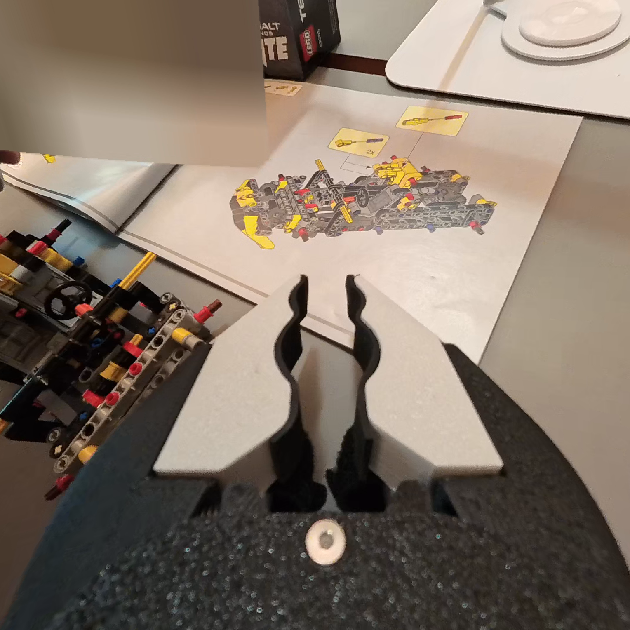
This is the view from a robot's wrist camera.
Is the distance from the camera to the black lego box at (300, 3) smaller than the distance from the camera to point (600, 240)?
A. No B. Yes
A. No
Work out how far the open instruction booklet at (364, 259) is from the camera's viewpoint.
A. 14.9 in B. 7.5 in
B. 7.5 in
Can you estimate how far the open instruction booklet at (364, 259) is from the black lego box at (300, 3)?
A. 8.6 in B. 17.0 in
A. 8.6 in
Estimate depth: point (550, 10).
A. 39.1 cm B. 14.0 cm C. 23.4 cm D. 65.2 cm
C. 23.4 cm
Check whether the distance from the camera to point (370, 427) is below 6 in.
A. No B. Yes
B. Yes
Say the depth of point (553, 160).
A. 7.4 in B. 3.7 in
A. 7.4 in
